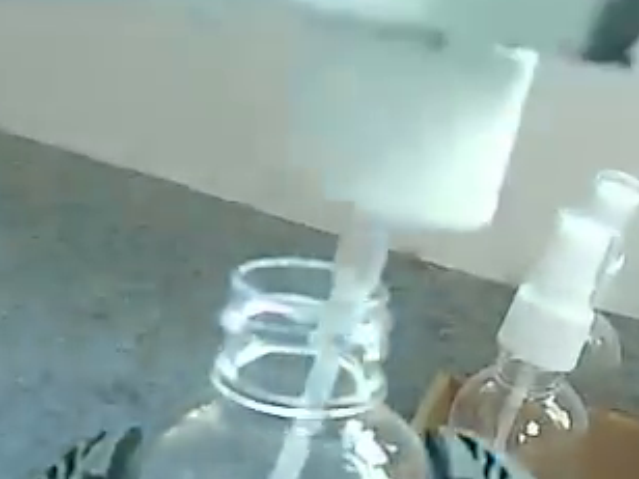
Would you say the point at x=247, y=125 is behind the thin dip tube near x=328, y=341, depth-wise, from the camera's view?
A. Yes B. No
A.
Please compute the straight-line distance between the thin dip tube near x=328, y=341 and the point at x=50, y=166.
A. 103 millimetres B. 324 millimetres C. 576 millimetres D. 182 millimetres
C.
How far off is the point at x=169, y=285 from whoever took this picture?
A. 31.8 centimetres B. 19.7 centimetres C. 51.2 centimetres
C.
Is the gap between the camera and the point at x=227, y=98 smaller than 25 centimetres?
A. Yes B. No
B.
